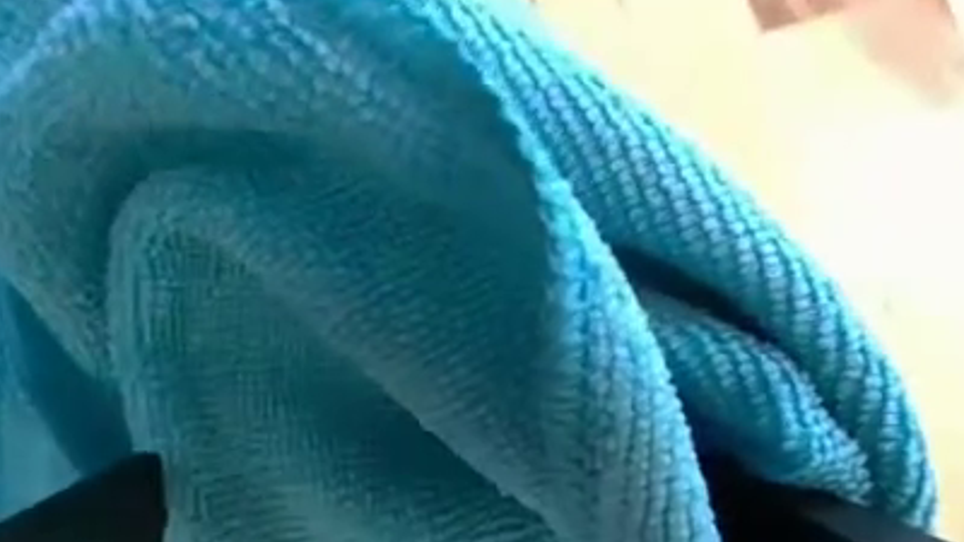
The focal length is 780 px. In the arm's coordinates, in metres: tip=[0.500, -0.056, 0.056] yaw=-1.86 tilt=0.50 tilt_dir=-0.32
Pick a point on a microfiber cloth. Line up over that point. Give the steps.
Microfiber cloth: at (227, 198)
Going straight down, the gripper lands at: (453, 499)
Gap right in the picture ≈ -0.028 m
Gap up in the picture ≈ 0.034 m
Picture right, in the arm's axes = (cos(yaw), sin(yaw)) = (cos(-1.86), sin(-1.86)) = (-0.285, -0.958)
Picture up, in the arm's axes = (-sin(yaw), cos(yaw)) = (0.958, -0.285)
Move = gap right × picture right + gap up × picture up = -0.028 × (-0.285, -0.958) + 0.034 × (0.958, -0.285) = (0.041, 0.017) m
New position = tip + move = (0.500, -0.056) + (0.041, 0.017) = (0.541, -0.039) m
Distance to move = √(0.041² + 0.017²) = 0.044 m
Lined up before moving (within 0.02 m)? 0.044 ≥ 0.02, so no
